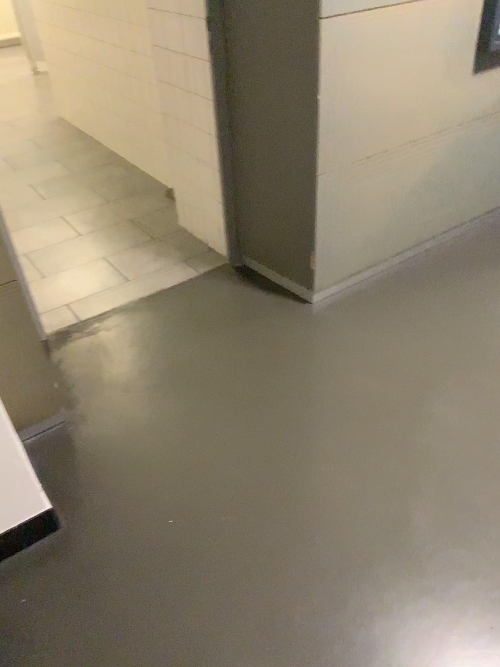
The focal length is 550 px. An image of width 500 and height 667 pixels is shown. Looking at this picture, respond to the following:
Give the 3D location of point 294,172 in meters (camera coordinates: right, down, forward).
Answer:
(0.17, -0.58, 2.10)

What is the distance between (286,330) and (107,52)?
2360 millimetres

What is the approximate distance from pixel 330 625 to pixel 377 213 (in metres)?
1.62

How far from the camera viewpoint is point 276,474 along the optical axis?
1.69 metres

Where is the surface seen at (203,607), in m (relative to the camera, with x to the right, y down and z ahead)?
(-0.11, 0.70, 1.38)

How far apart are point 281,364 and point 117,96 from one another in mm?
2417

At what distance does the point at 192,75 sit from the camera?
233 cm

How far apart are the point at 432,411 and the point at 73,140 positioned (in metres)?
3.62

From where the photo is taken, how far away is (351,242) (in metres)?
2.35

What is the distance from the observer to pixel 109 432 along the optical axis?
1.86 metres

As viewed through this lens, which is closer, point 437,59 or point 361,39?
point 361,39

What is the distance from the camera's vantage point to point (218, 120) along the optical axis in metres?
2.28

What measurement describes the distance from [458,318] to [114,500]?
1.50 meters

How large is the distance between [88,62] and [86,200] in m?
1.12

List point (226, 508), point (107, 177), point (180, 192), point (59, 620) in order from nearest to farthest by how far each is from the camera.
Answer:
point (59, 620), point (226, 508), point (180, 192), point (107, 177)

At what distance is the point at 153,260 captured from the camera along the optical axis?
2.75m

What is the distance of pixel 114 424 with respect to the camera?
1.88 m

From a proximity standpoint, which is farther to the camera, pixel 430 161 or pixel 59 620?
pixel 430 161

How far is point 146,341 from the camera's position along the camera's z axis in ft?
7.36

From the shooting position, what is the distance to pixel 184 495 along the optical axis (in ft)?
5.39

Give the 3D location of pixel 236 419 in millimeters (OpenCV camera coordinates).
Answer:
(-40, 314, 1871)

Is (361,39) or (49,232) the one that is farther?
(49,232)

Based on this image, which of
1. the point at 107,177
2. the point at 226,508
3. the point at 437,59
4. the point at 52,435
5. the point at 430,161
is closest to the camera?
the point at 226,508
